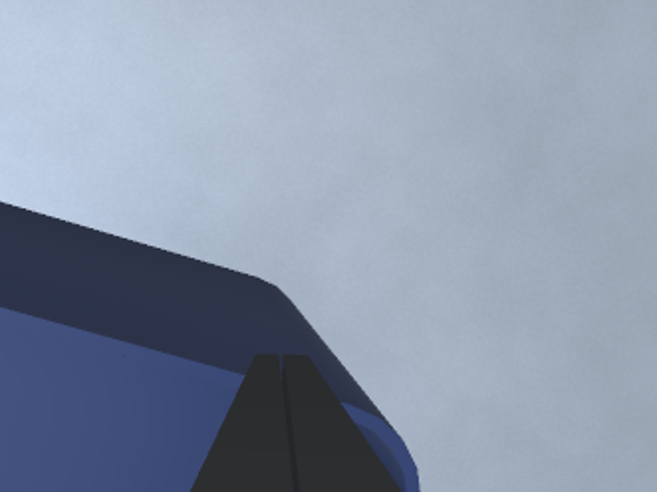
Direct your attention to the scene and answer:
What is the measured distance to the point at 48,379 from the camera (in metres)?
0.215

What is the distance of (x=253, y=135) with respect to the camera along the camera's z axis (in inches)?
8.64

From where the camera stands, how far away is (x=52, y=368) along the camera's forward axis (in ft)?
0.706

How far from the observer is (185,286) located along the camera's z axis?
0.185m
